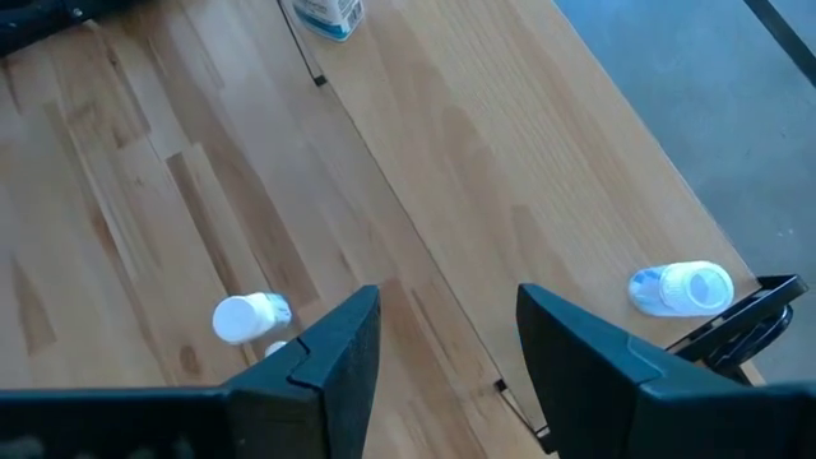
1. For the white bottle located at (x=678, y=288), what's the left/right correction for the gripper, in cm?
It comes to 14.7 cm to the right.
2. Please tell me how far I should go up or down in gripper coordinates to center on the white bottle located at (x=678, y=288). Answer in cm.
Shift 6.3 cm down.
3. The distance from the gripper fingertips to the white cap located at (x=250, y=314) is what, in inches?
Distance is 11.9 in.
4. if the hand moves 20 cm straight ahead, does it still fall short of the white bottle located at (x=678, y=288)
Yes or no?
No
